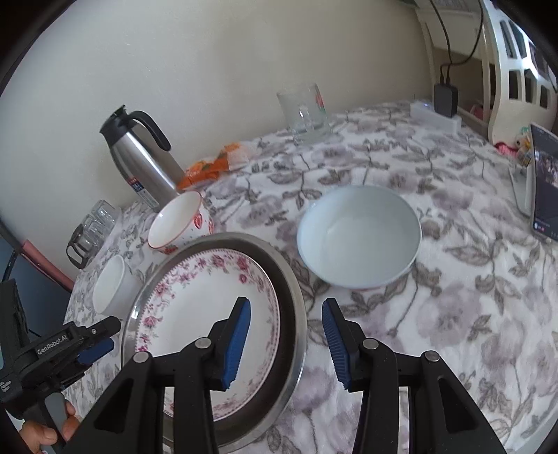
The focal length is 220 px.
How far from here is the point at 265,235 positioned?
0.961 feet

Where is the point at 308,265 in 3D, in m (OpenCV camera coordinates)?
(0.021, 0.016, 0.179)

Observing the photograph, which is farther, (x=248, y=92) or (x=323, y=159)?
(x=248, y=92)

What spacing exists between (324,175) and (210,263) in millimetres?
207

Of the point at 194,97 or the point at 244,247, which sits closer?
the point at 244,247

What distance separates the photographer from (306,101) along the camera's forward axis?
1.042 feet

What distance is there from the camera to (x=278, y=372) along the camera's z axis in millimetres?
133

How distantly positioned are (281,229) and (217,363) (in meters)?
0.23

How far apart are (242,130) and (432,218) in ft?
1.65

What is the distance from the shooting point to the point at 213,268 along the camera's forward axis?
0.776ft

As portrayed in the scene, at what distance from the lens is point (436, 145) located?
0.908 feet

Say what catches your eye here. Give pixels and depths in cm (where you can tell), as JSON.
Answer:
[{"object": "orange packet", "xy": [206, 171], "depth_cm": 41.8}, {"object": "glass mug", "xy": [307, 112]}, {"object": "cream wall", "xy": [209, 70], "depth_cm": 37.0}, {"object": "wide pale bowl", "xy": [359, 238], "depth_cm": 20.9}, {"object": "grey-flowered tablecloth", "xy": [453, 314], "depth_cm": 14.9}]

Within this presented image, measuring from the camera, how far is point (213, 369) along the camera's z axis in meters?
0.07

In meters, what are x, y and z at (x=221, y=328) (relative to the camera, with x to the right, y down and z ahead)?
(-0.029, 0.039, 0.094)

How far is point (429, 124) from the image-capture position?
316mm

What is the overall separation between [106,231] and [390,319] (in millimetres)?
783

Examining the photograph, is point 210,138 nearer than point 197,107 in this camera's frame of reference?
No

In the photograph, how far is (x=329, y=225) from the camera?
0.22 meters
